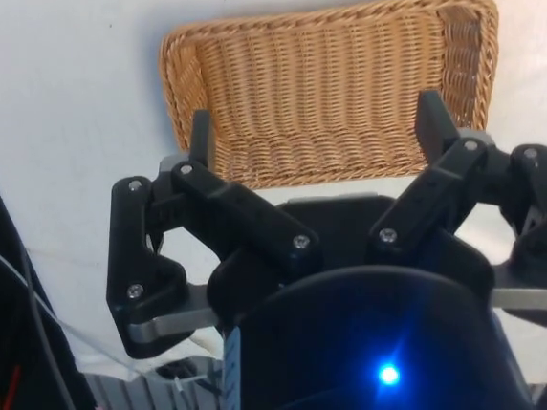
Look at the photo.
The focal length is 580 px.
Measure the wicker basket at <331, 86> for me, longest side.
Options: 0.63 m | 0.30 m

0.30 m

